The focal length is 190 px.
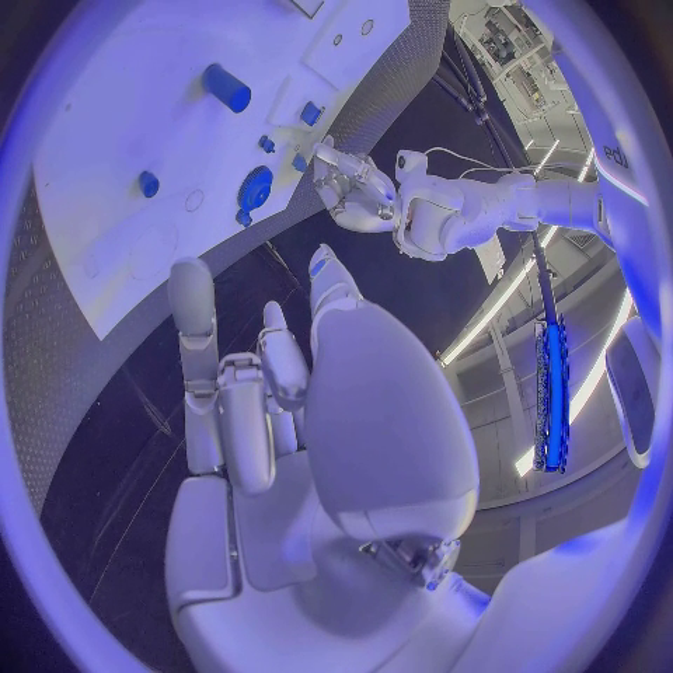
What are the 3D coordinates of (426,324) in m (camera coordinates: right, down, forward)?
(0.624, -0.059, 1.129)

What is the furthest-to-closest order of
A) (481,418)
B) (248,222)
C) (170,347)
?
1. (481,418)
2. (170,347)
3. (248,222)

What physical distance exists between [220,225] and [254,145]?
0.109m

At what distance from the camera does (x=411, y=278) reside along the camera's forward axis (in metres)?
1.059

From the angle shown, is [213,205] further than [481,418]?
No

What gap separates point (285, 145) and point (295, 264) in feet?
3.134

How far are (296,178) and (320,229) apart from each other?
29.99 inches

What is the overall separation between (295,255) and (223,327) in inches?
22.69

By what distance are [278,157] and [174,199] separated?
168mm

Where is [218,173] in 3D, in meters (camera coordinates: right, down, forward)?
(-0.125, -0.146, 0.160)

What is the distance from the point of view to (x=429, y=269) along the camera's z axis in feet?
3.351

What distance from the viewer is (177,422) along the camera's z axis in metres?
0.565

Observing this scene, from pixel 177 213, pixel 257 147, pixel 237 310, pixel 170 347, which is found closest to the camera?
pixel 177 213

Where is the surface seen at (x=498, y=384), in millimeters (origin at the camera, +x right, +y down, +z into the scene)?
(2399, 559, 2034)

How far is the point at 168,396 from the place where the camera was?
564mm

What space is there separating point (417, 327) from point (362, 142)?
0.933 meters

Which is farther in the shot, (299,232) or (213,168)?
(299,232)

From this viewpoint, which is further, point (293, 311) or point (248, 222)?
point (293, 311)

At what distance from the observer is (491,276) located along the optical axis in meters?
0.952

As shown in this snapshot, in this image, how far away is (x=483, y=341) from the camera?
2.250 m

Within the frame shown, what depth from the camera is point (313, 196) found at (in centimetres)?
50.8

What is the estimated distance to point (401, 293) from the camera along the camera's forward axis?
109.7cm

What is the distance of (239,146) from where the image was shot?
15.6 cm
